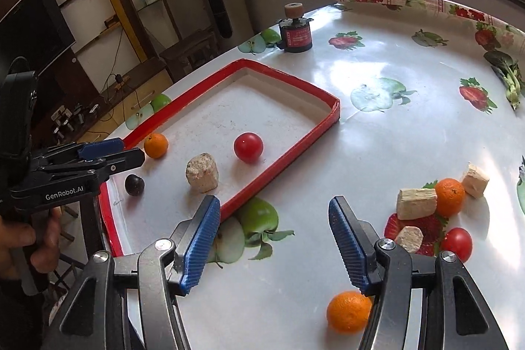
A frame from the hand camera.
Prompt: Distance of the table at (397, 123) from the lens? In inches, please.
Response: about 9.8 inches

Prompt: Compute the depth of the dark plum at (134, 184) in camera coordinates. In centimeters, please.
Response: about 23.9 centimeters

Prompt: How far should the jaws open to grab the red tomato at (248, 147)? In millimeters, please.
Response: about 33 millimeters

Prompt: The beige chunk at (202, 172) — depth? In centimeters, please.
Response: about 22.4 centimeters

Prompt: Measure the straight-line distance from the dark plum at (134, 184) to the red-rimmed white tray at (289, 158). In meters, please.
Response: about 0.190 meters

